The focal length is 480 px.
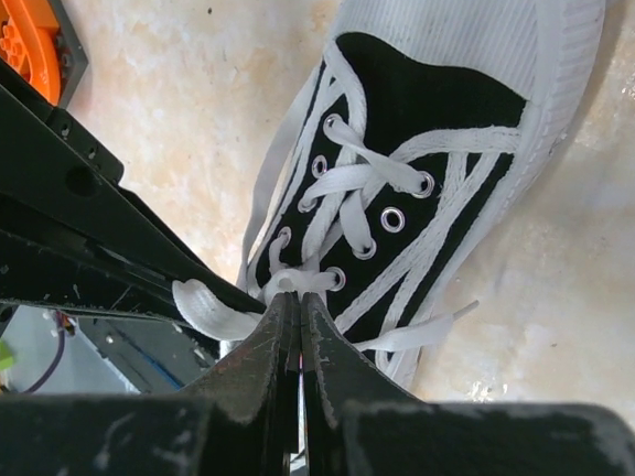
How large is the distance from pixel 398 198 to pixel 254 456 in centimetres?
11.9

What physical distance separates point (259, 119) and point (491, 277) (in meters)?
0.15

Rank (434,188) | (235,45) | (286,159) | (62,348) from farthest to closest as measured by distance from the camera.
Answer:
(62,348) > (235,45) > (286,159) > (434,188)

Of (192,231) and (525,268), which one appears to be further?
(192,231)

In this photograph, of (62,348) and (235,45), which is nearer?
(235,45)

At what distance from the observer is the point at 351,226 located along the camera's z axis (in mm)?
164

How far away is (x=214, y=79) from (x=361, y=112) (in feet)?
0.48

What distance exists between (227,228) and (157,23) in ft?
0.45

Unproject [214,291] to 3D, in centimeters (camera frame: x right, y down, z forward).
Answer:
(-3.3, 1.7, 15.3)

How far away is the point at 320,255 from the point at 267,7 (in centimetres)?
14.2

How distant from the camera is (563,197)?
0.17 metres

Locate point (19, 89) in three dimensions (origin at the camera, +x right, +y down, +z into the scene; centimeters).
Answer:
(-9.0, -4.5, 14.1)

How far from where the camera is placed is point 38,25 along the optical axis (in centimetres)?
35.5

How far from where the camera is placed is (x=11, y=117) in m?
0.11

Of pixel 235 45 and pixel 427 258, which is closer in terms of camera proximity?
pixel 427 258

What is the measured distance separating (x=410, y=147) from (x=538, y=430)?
0.417 ft

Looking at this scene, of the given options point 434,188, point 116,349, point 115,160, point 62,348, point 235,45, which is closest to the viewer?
point 434,188

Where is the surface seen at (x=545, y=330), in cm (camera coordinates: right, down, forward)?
(9.2, 3.7, 19.2)

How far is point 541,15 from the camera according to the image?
12.8 centimetres

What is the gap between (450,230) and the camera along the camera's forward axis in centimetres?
15.5

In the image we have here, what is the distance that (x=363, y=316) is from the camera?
16.8cm

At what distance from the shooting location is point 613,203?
16.4cm

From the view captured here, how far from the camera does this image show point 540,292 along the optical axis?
18.9 centimetres
